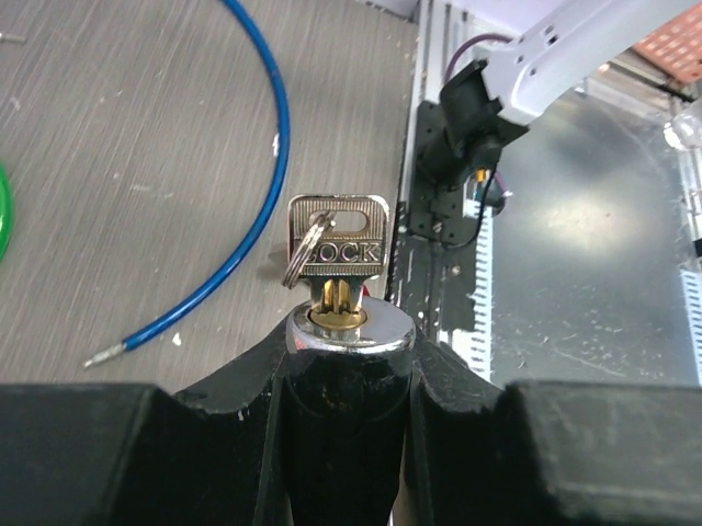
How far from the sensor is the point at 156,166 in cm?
43.0

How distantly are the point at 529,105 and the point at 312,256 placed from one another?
14.93 inches

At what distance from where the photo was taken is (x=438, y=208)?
519 millimetres

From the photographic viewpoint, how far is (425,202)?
20.35 inches

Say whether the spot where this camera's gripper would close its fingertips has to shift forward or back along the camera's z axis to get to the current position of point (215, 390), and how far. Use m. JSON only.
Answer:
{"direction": "back", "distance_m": 0.074}

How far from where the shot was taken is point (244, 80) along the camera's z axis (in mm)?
499

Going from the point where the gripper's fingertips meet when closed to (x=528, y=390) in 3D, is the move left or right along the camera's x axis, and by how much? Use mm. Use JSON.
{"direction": "right", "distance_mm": 17}

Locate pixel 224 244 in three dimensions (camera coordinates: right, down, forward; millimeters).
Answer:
(-126, -20, 428)

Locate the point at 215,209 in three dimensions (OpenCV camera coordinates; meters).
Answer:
(-0.138, -0.056, 0.437)

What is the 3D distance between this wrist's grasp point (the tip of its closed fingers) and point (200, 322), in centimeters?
28.5

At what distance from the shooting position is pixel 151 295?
1.280 feet

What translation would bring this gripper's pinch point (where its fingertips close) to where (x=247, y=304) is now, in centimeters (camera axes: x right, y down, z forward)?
(-9.8, 2.1, 26.7)

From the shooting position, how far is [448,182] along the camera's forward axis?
51.4cm

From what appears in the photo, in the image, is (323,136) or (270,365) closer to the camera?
(270,365)

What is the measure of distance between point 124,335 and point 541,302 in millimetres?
467

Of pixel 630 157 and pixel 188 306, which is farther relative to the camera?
pixel 630 157

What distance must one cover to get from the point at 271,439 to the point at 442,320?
427 millimetres

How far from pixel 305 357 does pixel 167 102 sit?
1.523ft

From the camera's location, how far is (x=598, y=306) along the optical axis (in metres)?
0.57

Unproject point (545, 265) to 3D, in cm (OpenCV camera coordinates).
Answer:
(25.4, 0.1, 56.1)

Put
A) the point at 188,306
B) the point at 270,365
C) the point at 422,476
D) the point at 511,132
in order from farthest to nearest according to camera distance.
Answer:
the point at 511,132, the point at 188,306, the point at 270,365, the point at 422,476

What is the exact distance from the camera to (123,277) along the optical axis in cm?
38.6

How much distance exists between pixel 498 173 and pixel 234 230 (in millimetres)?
363

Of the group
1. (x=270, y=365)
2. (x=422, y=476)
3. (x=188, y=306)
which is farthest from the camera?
(x=188, y=306)

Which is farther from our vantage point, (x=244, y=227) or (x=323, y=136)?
(x=323, y=136)

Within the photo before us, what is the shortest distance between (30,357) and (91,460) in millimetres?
399

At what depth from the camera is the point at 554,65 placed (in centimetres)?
35.7
